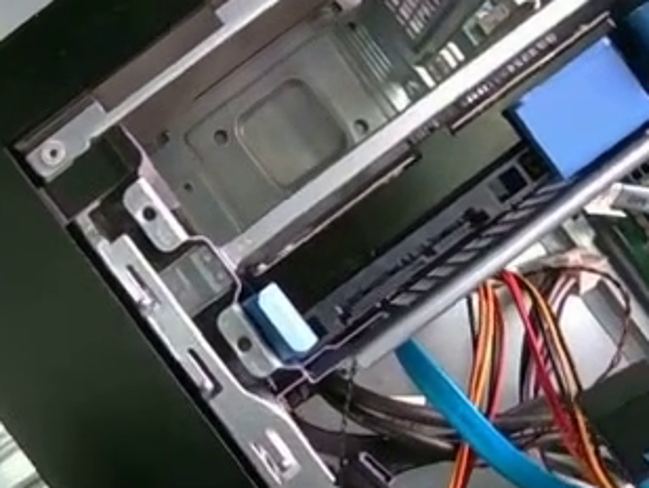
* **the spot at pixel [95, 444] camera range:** 166 mm
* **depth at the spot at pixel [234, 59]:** 323 mm
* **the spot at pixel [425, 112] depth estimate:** 195 mm
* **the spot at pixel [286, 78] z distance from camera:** 344 mm
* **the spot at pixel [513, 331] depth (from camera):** 328 mm
